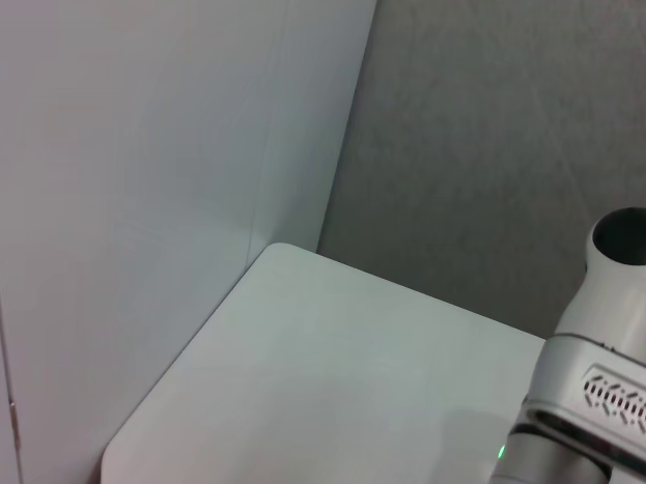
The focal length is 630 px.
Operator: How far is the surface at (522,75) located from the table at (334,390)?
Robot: about 22.5 inches
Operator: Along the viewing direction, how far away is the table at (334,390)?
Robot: about 25.7 inches
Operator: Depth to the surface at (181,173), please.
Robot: about 20.1 inches
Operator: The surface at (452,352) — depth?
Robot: about 28.8 inches
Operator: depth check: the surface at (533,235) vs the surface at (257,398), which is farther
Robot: the surface at (533,235)
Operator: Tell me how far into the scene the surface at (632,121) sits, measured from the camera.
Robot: about 37.2 inches
